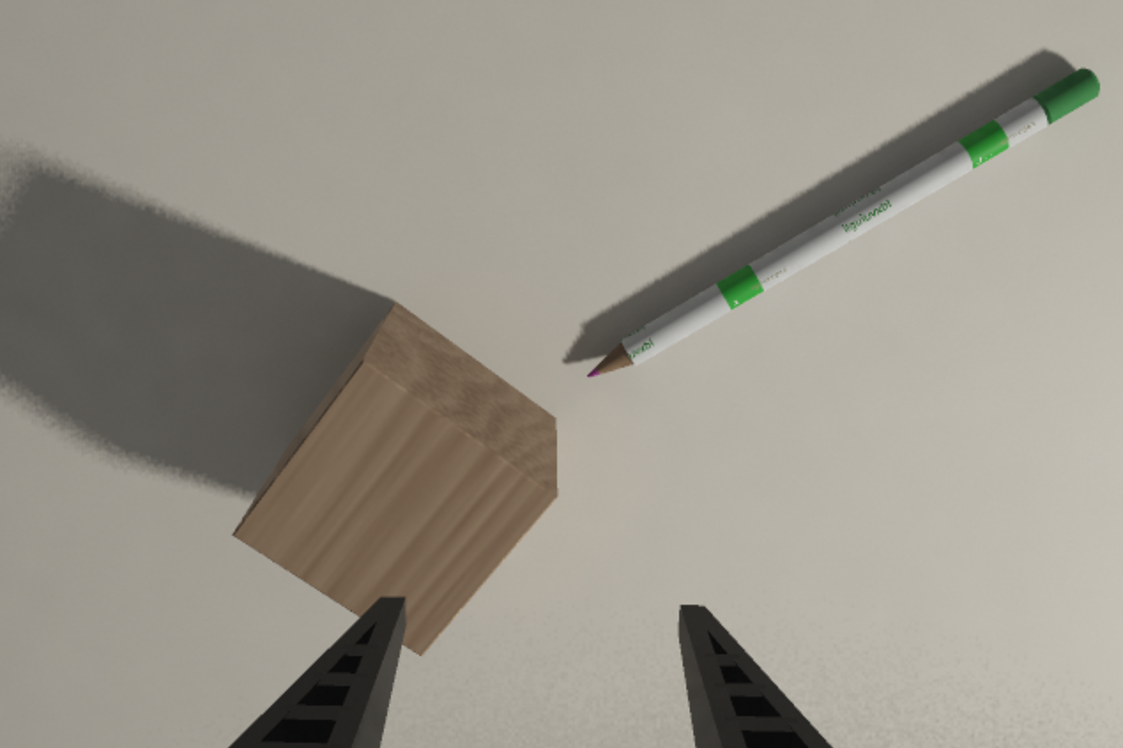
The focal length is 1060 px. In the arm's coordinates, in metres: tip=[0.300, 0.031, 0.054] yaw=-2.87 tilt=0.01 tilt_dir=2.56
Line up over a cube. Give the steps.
Cube: at (407, 480)
Going straight down, the gripper lands at: (545, 379)
Error right in the picture ~ -0.030 m
Error up in the picture ~ -0.007 m
Picture right, in the arm's axes = (cos(yaw), sin(yaw)) = (cos(-2.87), sin(-2.87)) = (-0.963, -0.268)
Picture up, in the arm's axes = (-sin(yaw), cos(yaw)) = (0.268, -0.963)
Move = error right * picture right + error up * picture up = -0.030 * (-0.963, -0.268) + (-0.007) * (0.268, -0.963) = (0.027, 0.015) m
Goal = tip + move = (0.300, 0.031) + (0.027, 0.015) = (0.327, 0.046) m
Distance to move = sqrt(0.027**2 + 0.015**2) = 0.031 m
Lined up to begin with (within 0.02 m)? 0.031 >= 0.02, so no
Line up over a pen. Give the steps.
Pen: at (855, 220)
Going straight down, the gripper lands at: (545, 379)
Error right in the picture ~ 0.074 m
Error up in the picture ~ 0.046 m
Picture right, in the arm's axes = (cos(yaw), sin(yaw)) = (cos(-2.87), sin(-2.87)) = (-0.963, -0.268)
Picture up, in the arm's axes = (-sin(yaw), cos(yaw)) = (0.268, -0.963)
Move = error right * picture right + error up * picture up = 0.074 * (-0.963, -0.268) + 0.046 * (0.268, -0.963) = (-0.059, -0.064) m
Goal = tip + move = (0.300, 0.031) + (-0.059, -0.064) = (0.241, -0.033) m
Distance to move = sqrt((-0.059)**2 + (-0.064)**2) = 0.087 m
Lined up to begin with (within 0.02 m)? 0.087 >= 0.02, so no
